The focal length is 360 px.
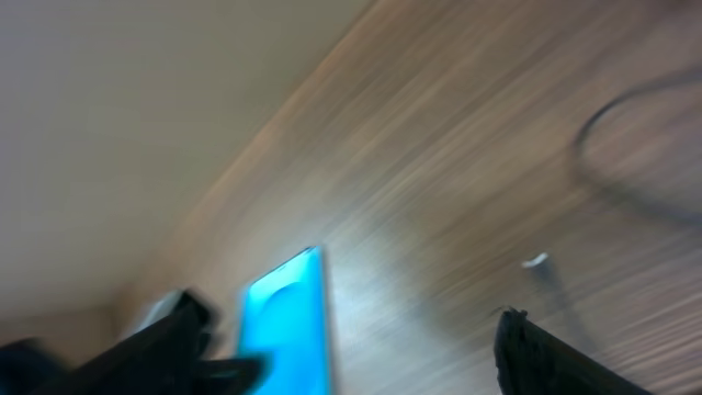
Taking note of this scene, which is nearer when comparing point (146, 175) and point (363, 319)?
point (363, 319)

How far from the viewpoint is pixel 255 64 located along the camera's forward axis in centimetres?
51.2

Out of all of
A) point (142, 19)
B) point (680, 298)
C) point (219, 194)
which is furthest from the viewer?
point (219, 194)

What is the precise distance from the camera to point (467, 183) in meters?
0.43

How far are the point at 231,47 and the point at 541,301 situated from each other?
48.4cm

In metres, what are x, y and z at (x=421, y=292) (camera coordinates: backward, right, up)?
(-0.448, 0.093, -0.121)

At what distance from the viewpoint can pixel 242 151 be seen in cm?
64.9

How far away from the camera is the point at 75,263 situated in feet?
2.25

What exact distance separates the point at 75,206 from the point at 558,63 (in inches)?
27.97

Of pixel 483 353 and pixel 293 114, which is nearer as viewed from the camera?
pixel 483 353

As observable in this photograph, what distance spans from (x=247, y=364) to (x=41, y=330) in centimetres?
86.0

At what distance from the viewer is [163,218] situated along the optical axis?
2.329ft

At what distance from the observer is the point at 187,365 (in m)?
0.09

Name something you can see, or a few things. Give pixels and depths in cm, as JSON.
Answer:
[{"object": "phone", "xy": [287, 323], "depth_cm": 20.7}]

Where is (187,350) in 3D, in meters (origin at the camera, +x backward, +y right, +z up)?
(-0.088, -0.040, -0.038)

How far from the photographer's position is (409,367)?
44.9 centimetres

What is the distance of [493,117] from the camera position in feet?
1.38

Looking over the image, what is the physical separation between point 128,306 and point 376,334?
2.102 ft
